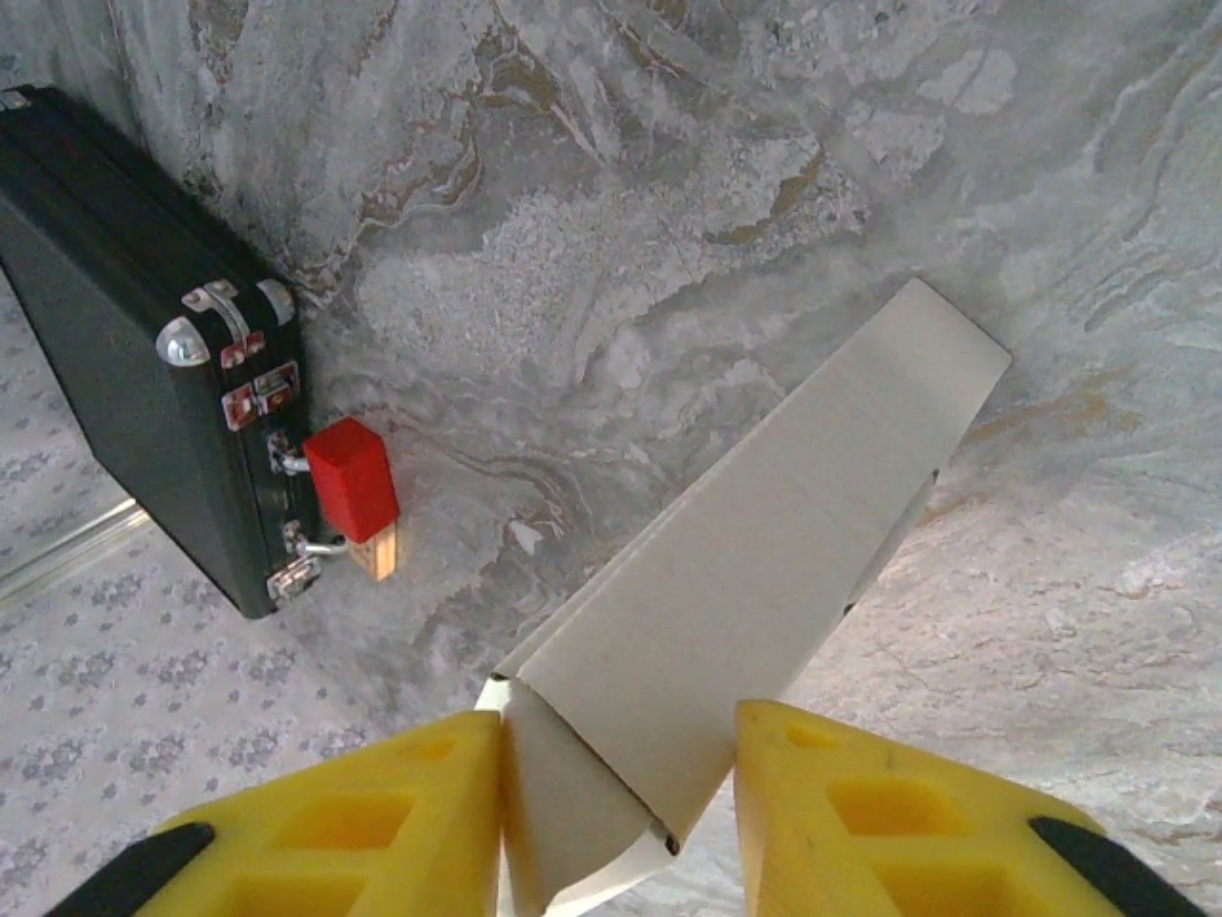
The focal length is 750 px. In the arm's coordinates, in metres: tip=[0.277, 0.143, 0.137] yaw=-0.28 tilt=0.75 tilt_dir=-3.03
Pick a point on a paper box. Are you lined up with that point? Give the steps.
Paper box: at (707, 616)
Spot straight below the gripper: (623, 739)
Error right in the picture ~ -0.003 m
Error up in the picture ~ 0.002 m
Picture right, in the arm's axes = (cos(yaw), sin(yaw)) = (cos(-0.28), sin(-0.28)) = (0.961, -0.276)
Picture up, in the arm's axes = (-sin(yaw), cos(yaw)) = (0.276, 0.961)
Move = error right * picture right + error up * picture up = -0.003 * (0.961, -0.276) + 0.002 * (0.276, 0.961) = (-0.002, 0.003) m
Goal = tip + move = (0.277, 0.143) + (-0.002, 0.003) = (0.275, 0.146) m
Length of the move = sqrt((-0.002)**2 + 0.003**2) = 0.004 m
Lined up (within 0.02 m)? 0.004 < 0.02, so yes
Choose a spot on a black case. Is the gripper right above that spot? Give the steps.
Black case: at (167, 329)
Spot straight below the gripper: (623, 739)
Error right in the picture ~ -0.299 m
Error up in the picture ~ -0.074 m (as if seen from straight overhead; perspective puts the point's pixel above the landing spot)
Picture right, in the arm's axes = (cos(yaw), sin(yaw)) = (cos(-0.28), sin(-0.28)) = (0.961, -0.276)
Picture up, in the arm's axes = (-sin(yaw), cos(yaw)) = (0.276, 0.961)
Move = error right * picture right + error up * picture up = -0.299 * (0.961, -0.276) + (-0.074) * (0.276, 0.961) = (-0.308, 0.011) m
Goal = tip + move = (0.277, 0.143) + (-0.308, 0.011) = (-0.031, 0.154) m
Length of the move = sqrt((-0.308)**2 + 0.011**2) = 0.308 m
Lined up (within 0.02 m)? 0.308 >= 0.02, so no
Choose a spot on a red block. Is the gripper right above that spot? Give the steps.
Red block: at (350, 467)
Spot straight below the gripper: (623, 739)
Error right in the picture ~ -0.258 m
Error up in the picture ~ -0.157 m (as if seen from straight overhead; perspective puts the point's pixel above the landing spot)
Picture right, in the arm's axes = (cos(yaw), sin(yaw)) = (cos(-0.28), sin(-0.28)) = (0.961, -0.276)
Picture up, in the arm's axes = (-sin(yaw), cos(yaw)) = (0.276, 0.961)
Move = error right * picture right + error up * picture up = -0.258 * (0.961, -0.276) + (-0.157) * (0.276, 0.961) = (-0.291, -0.080) m
Goal = tip + move = (0.277, 0.143) + (-0.291, -0.080) = (-0.014, 0.063) m
Length of the move = sqrt((-0.291)**2 + (-0.080)**2) = 0.302 m
Lined up (within 0.02 m)? 0.302 >= 0.02, so no
